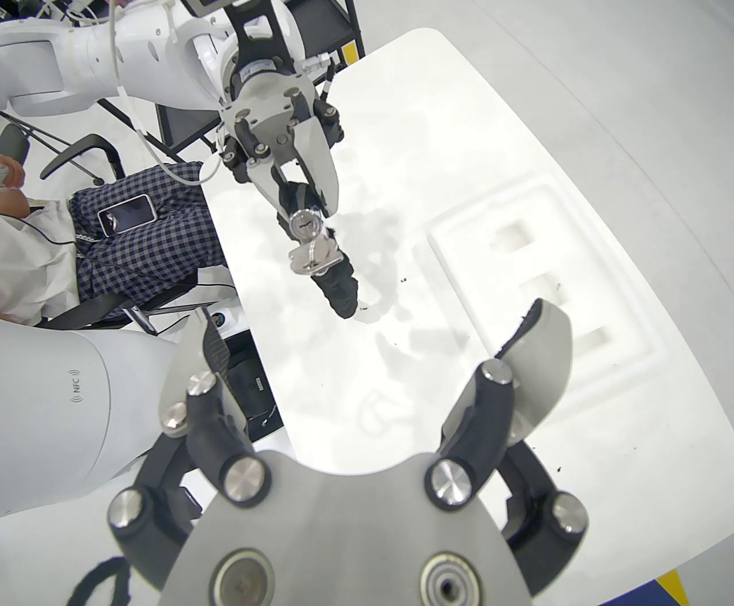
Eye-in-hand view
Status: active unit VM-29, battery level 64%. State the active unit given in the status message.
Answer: The active unit is VM-29.
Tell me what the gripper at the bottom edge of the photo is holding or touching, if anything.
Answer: It isn't holding anything; its fingers are open and empty.
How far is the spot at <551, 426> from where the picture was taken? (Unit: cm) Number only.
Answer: 36.9
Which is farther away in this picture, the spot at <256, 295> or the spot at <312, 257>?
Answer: spot at <256, 295>
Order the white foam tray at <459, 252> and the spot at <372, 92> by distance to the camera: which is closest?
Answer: white foam tray at <459, 252>
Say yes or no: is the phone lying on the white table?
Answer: No, the phone is resting on the seated person's lap.
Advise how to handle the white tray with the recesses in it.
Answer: Grip it gently by its outer rim and keep it level when lifting it.
